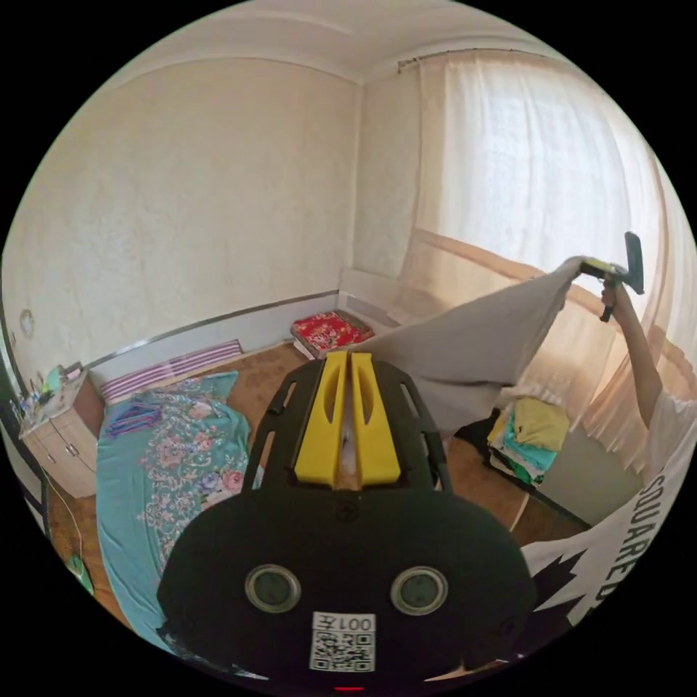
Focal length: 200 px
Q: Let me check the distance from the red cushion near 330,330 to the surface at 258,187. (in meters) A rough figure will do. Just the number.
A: 1.3
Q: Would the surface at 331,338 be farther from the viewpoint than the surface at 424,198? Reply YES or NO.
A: YES
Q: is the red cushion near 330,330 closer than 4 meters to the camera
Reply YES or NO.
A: YES
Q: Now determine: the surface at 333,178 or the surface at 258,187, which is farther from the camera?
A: surface at 333,178
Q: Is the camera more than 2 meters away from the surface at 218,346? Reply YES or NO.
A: NO
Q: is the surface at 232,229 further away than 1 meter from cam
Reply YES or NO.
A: YES
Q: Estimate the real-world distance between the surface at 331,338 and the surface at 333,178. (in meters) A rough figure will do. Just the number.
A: 1.5
